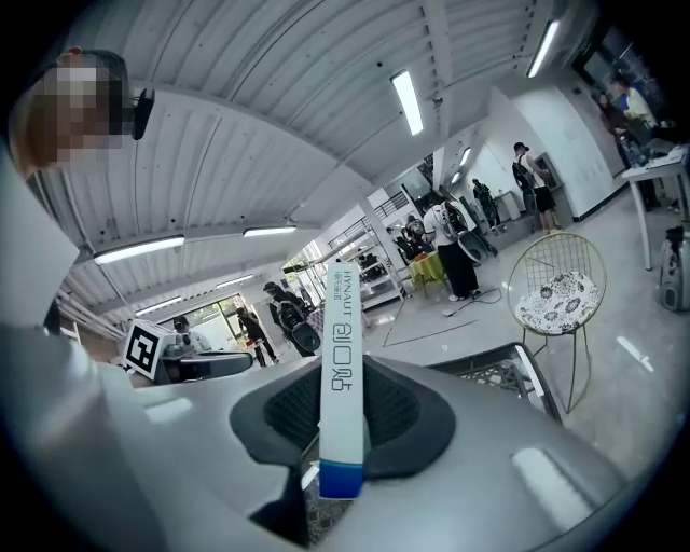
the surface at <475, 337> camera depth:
1.23 m.
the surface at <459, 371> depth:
0.40 m.
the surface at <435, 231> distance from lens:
1.88 m.
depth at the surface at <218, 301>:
4.49 m.
